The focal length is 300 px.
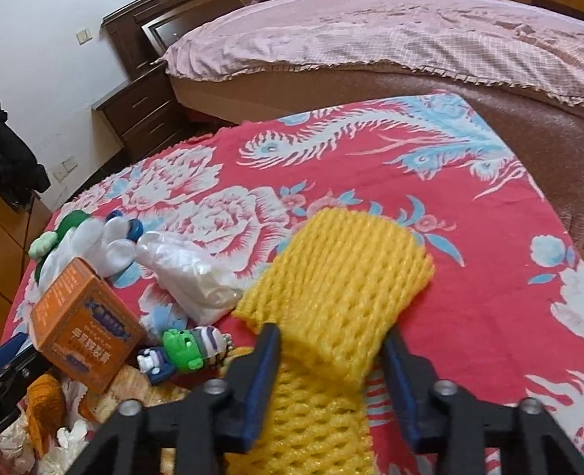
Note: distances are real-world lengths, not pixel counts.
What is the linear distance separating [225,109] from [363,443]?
4.292 feet

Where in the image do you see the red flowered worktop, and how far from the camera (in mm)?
(499, 258), 128 mm

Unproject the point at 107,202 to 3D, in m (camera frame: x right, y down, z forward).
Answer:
(-0.216, -0.043, 0.300)

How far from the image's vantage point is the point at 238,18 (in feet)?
4.45

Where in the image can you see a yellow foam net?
[338,288]

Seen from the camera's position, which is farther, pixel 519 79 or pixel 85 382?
pixel 519 79

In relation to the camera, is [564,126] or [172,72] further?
[172,72]

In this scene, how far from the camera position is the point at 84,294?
11.0 centimetres

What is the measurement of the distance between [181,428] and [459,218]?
0.541 feet

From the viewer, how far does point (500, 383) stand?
3.60 inches

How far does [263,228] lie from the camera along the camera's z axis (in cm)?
19.1

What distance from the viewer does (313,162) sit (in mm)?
221

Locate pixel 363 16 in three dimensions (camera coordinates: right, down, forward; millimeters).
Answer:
(251, -905, 945)

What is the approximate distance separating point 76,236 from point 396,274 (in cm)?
21.6

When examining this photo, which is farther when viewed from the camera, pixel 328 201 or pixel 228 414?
pixel 328 201

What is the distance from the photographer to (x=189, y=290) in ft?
0.48

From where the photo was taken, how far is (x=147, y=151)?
1513 millimetres

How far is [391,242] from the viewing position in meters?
0.13

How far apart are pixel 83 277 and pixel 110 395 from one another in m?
0.06
